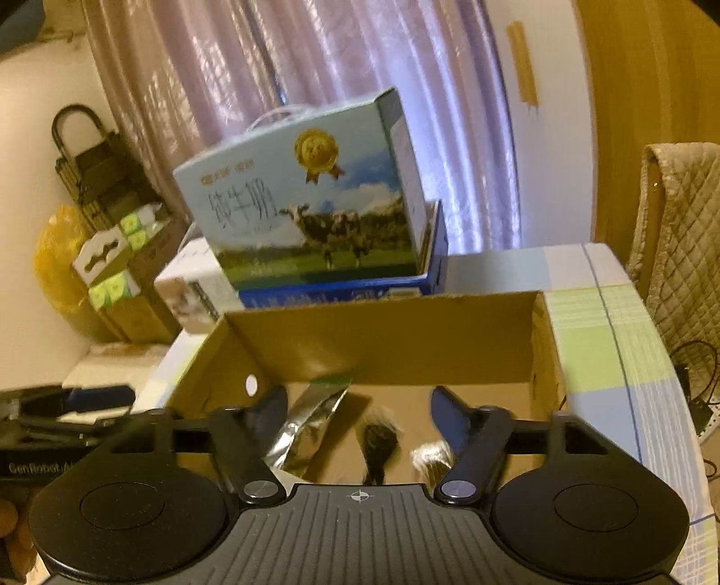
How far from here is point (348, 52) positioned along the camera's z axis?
0.994 m

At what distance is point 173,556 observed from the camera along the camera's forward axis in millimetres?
36

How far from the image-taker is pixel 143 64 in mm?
1067

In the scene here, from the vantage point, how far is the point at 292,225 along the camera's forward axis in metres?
0.370

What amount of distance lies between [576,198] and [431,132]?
784mm

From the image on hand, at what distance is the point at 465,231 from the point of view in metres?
1.362

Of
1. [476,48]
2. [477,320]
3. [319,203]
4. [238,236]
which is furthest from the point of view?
[476,48]

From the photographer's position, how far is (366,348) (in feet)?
1.136

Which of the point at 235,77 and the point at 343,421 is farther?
the point at 235,77

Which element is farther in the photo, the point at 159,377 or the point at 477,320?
the point at 159,377

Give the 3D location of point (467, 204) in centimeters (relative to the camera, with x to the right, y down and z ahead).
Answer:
(44.1, -44.0, 128.1)

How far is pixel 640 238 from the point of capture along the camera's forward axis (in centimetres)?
40.5

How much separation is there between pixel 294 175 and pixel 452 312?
20.9 cm

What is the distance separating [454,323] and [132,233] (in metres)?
1.458

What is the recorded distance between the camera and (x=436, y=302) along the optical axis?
28.4 centimetres

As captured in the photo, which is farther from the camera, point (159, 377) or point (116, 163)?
point (116, 163)

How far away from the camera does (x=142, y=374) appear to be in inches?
40.21

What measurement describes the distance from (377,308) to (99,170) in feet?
6.170

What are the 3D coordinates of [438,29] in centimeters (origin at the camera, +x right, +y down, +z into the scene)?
(27.8, -98.9, 85.0)

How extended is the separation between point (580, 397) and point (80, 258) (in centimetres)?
165.1

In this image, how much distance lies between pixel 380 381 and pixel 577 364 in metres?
0.232

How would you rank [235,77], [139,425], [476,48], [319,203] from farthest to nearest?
[235,77] → [476,48] → [319,203] → [139,425]

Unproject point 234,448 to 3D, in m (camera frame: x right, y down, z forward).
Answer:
(-0.030, 0.033, 0.072)
